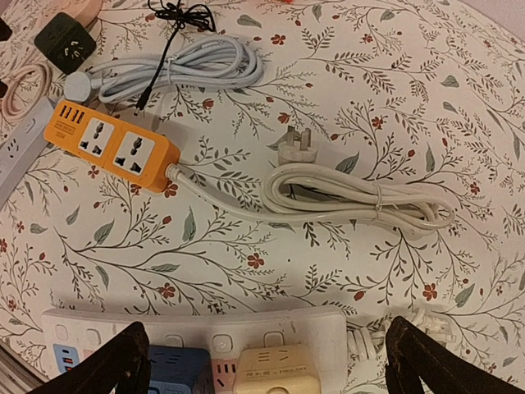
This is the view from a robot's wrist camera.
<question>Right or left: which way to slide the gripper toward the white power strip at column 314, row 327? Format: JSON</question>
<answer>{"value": "right"}</answer>
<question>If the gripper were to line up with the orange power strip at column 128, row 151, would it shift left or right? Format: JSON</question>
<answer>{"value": "left"}</answer>
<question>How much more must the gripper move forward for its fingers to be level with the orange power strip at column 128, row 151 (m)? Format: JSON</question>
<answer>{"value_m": 0.164}</answer>
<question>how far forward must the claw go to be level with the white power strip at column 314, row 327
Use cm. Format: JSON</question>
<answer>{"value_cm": 8.0}</answer>
